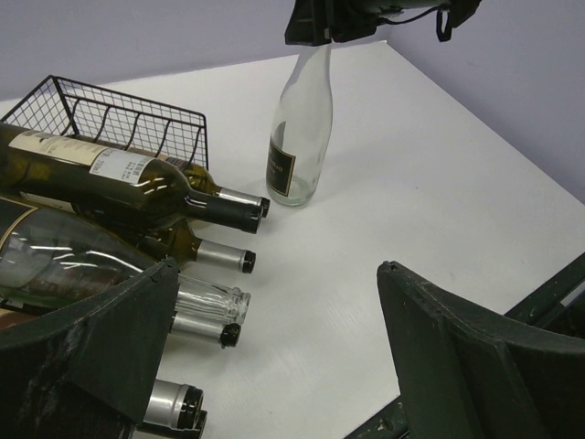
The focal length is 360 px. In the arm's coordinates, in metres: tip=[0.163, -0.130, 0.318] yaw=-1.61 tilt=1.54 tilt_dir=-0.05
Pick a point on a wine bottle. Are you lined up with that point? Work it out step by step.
Wine bottle: at (59, 260)
Spot straight below the gripper: (239, 412)
Gap right in the image ≈ -0.157 m
Gap up in the image ≈ 0.074 m
Image right, in the arm's axes = (cos(yaw), sin(yaw)) = (cos(-1.61), sin(-1.61)) = (-0.039, -0.999)
Image up, in the arm's axes = (-sin(yaw), cos(yaw)) = (0.999, -0.039)
Move = gap right × image right + gap up × image up = -0.157 × (-0.039, -0.999) + 0.074 × (0.999, -0.039) = (0.080, 0.154) m
New position = tip + move = (0.163, -0.130) + (0.080, 0.154) = (0.243, 0.024) m
Distance to move = √(0.080² + 0.154²) = 0.174 m
Lined up (within 0.02 m)? 0.174 ≥ 0.02, so no
